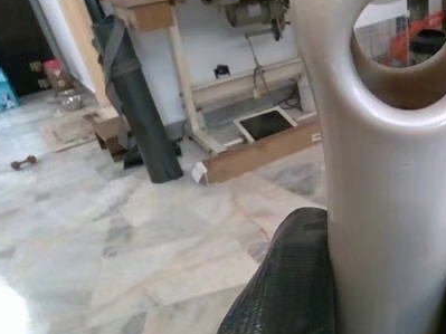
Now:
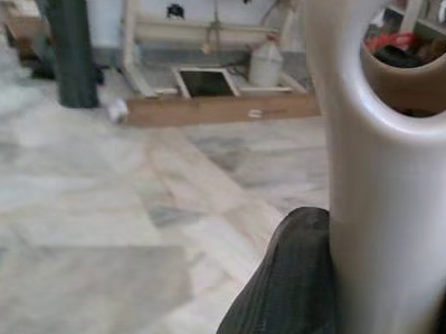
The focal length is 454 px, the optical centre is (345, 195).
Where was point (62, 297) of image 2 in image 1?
out of view
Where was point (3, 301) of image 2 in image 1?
out of view
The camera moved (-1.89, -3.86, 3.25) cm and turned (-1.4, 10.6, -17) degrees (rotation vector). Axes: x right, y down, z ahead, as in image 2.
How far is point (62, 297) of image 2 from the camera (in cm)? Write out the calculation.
Match in image 1: out of view, so can't triangulate
Depth by eye ≈ 97.5 cm
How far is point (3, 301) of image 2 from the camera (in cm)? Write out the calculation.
Match in image 1: out of view, so can't triangulate
Depth by eye ≈ 93.7 cm
